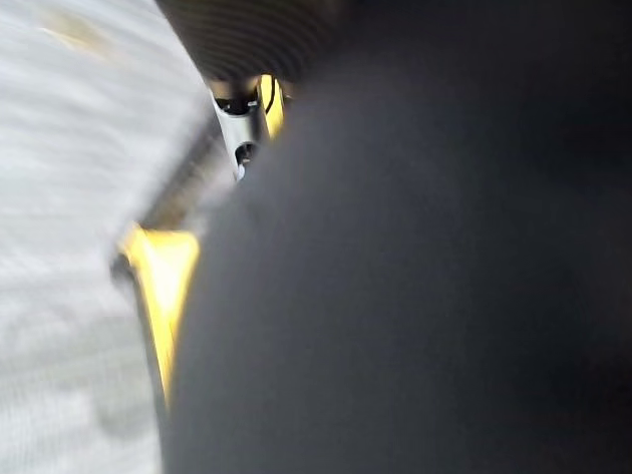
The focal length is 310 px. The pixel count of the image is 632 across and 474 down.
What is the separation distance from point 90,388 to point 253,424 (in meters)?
0.529

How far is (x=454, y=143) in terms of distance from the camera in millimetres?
57

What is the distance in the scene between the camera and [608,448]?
36 mm

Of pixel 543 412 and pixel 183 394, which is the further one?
pixel 183 394

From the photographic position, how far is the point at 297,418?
62 millimetres

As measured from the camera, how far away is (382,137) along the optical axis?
0.218ft

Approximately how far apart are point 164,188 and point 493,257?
69.8 cm

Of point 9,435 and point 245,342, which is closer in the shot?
point 245,342

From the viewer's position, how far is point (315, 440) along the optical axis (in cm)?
5.8

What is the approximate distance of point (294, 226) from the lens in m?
0.077

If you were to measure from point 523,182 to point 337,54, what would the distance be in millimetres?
54

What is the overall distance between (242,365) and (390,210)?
52 millimetres

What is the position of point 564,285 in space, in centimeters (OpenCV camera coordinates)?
(3.6, 0.7, 4.4)

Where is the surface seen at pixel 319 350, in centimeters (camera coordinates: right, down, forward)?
(0.1, 2.3, 6.2)

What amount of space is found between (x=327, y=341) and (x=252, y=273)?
1.23 inches

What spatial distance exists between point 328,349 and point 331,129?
49 millimetres

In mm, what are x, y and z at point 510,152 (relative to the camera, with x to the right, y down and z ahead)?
(32, -14, 52)

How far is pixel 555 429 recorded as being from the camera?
0.040 metres

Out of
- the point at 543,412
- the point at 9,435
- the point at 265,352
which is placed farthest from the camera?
the point at 9,435

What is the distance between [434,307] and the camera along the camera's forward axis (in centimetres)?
5.2

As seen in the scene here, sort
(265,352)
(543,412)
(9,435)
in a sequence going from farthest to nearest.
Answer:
1. (9,435)
2. (265,352)
3. (543,412)

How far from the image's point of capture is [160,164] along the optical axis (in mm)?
670

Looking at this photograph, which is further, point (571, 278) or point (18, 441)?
point (18, 441)
